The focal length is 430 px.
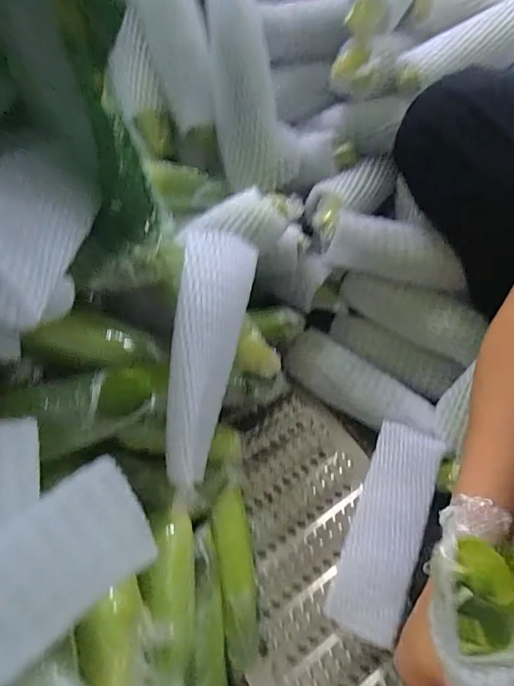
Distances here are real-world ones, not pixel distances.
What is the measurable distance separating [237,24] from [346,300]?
0.341m

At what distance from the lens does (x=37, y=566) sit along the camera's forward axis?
0.687ft

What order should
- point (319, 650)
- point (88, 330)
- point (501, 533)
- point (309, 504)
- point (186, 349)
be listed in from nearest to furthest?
point (501, 533) < point (186, 349) < point (88, 330) < point (319, 650) < point (309, 504)

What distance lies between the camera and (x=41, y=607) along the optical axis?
0.211m

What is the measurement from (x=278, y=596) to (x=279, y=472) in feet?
0.428

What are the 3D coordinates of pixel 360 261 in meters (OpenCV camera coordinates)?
(0.121, -0.095, 0.502)

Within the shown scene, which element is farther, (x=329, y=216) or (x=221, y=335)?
(x=329, y=216)

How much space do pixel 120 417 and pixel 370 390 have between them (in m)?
0.290

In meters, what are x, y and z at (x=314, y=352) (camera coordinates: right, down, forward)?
(0.071, 0.012, 0.525)

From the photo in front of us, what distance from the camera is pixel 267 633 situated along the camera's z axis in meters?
0.440

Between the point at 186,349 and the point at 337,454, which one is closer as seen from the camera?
the point at 186,349

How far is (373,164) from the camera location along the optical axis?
0.539 m

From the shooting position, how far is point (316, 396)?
22.20 inches

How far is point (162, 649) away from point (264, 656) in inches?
6.55

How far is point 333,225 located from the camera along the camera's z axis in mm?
495

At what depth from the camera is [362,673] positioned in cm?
42.4

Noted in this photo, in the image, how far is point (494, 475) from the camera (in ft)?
0.972

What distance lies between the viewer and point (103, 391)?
1.154ft

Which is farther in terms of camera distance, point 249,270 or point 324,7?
point 324,7

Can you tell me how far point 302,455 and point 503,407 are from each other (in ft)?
0.926

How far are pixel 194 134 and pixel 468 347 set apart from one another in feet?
1.339

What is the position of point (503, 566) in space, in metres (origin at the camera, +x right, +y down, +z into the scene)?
(0.110, 0.099, 0.191)

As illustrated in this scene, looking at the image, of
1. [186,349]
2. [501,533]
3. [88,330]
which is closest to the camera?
[501,533]
